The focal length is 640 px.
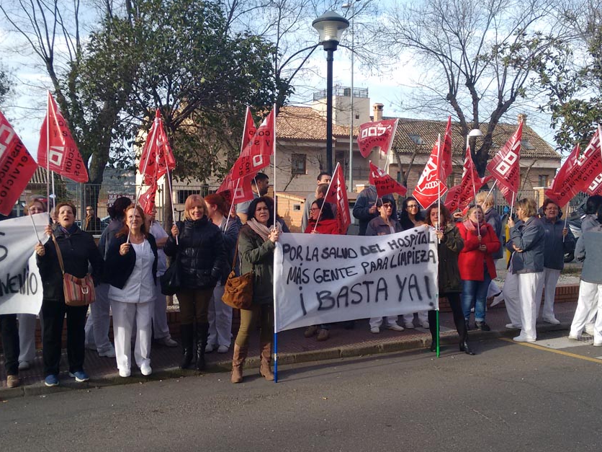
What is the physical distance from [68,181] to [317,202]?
34.7 ft

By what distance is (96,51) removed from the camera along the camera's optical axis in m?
12.7

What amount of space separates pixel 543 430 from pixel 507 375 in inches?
65.7

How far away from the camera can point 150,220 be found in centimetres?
728

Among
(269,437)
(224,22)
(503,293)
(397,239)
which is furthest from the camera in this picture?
(224,22)

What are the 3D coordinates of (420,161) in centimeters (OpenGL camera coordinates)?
(834, 450, -4478)

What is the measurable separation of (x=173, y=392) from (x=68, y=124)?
30.9 ft

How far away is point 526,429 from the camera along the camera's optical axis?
495 cm

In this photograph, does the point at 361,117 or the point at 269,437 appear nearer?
the point at 269,437

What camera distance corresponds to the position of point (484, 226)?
8237 mm

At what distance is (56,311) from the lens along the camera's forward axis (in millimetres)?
6057

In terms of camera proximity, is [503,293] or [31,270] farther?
[503,293]

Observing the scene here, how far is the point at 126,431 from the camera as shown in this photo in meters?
5.00

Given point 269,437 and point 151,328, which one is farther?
point 151,328

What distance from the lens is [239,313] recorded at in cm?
832

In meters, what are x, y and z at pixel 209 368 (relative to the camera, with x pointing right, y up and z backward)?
(-0.96, -1.50, -6.79)

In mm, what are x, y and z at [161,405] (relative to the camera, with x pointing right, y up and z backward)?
(-1225, -1576, -5662)

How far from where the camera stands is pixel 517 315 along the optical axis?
28.7ft

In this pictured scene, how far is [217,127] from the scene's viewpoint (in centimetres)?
1393

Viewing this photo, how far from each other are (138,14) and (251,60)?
271 centimetres

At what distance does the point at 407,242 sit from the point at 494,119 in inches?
799

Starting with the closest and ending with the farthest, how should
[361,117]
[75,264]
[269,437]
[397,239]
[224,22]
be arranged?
[269,437], [75,264], [397,239], [224,22], [361,117]

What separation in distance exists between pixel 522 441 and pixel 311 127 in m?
35.7
